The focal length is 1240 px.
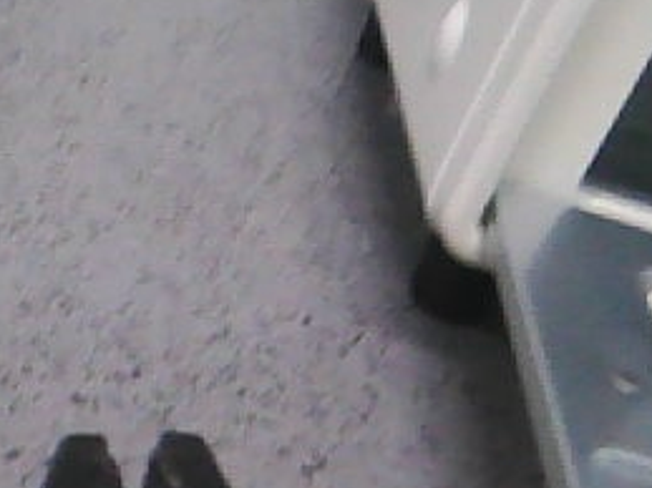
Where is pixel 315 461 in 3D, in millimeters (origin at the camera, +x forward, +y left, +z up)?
(241, 2, -41)

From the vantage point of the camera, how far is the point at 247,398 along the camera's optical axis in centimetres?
24.8

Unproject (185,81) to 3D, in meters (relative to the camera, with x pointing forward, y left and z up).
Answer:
(0.359, 0.041, 0.047)

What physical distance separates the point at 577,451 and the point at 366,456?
5.3 centimetres

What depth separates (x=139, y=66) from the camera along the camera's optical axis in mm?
357

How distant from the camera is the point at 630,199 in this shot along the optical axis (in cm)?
28.1

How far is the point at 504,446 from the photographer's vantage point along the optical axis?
0.878 ft

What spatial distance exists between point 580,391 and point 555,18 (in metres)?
0.07

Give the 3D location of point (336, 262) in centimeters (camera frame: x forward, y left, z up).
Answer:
(30.4, -0.2, -0.5)

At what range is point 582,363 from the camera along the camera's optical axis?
226mm

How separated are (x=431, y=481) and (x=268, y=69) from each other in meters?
0.17

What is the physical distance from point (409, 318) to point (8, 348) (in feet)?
0.33

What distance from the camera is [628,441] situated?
8.38 inches

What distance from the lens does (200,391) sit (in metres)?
0.24

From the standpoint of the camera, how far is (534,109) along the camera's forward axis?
0.26m

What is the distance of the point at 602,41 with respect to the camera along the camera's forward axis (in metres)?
0.25
